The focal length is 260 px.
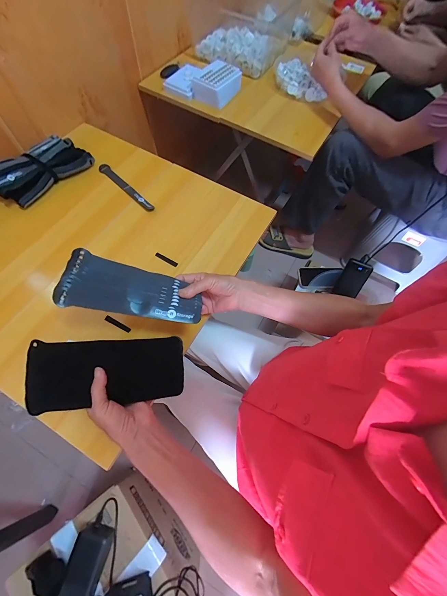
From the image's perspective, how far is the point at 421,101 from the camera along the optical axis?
0.908 meters

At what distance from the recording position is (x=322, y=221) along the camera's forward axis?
1291 millimetres

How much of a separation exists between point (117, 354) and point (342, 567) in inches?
12.27

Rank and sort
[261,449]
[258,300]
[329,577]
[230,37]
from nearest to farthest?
[329,577]
[261,449]
[258,300]
[230,37]

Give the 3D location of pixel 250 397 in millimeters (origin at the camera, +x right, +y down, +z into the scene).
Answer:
(47, 175, 456)

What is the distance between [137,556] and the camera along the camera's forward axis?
20.21 inches

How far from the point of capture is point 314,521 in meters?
0.201

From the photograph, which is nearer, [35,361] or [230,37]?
[35,361]

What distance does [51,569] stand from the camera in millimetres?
468

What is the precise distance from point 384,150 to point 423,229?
1.057 ft

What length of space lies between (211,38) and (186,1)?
0.126 metres

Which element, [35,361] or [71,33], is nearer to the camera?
[35,361]

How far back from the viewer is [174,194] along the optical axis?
0.583 meters

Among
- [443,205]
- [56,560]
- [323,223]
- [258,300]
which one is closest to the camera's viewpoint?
[258,300]

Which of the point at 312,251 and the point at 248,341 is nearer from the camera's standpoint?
the point at 248,341

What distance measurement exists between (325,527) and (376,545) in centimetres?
3.6

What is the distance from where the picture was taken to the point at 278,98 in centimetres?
82.4

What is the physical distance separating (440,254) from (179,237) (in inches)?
35.97

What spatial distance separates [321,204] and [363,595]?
1288mm

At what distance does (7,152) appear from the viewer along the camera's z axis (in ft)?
1.950

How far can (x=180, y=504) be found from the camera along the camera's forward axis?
30.3 centimetres

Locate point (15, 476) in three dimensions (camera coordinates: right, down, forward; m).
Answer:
(-0.662, 0.568, 0.823)

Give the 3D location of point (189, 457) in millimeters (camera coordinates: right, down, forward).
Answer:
(-44, 204, 333)
